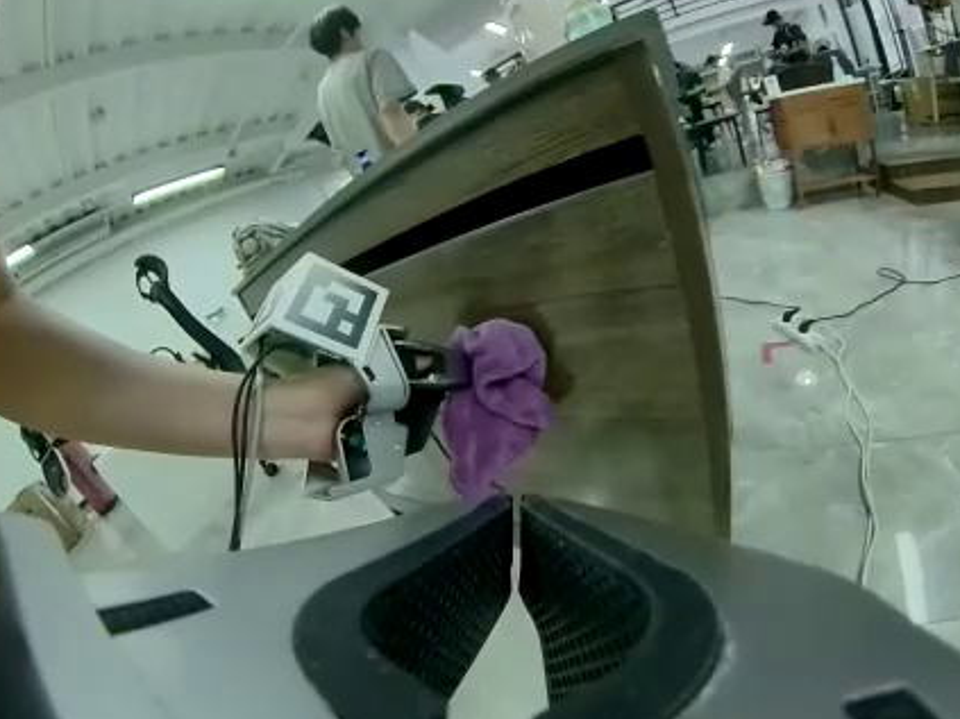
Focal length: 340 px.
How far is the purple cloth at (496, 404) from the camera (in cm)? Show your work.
Actual size ≈ 14.2 cm
Endpoints: (486, 323), (504, 470)
Apparent size = √((504 - 486)² + (470 - 323)²) = 148 px
Distance = focal length · actual size / apparent size = 340 · 14.2 / 148 = 32.6 cm
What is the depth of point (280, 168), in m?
4.385
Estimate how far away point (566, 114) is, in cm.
19.7
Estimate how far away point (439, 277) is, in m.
0.323
